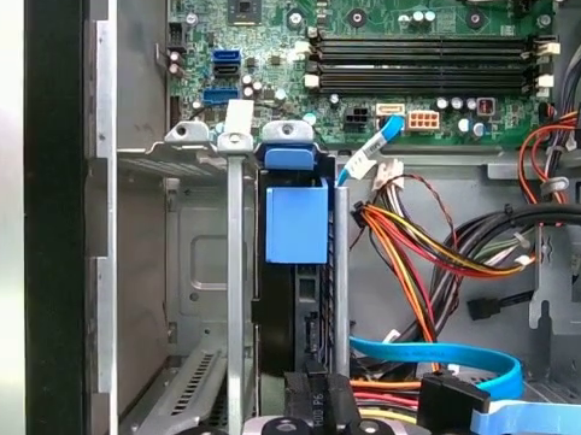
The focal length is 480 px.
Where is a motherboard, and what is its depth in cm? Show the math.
Position in the image: (332, 19)
Endpoints: (169, 30), (551, 30)
Span in the image = 551 - 169 = 382 px
Real span ≈ 24.1 cm
Distance = focal length × real span / span in the image = 480 × 24.1 / 382 = 30.3 cm
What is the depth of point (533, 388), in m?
0.285
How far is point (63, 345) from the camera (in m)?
0.147
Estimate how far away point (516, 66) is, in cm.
29.4
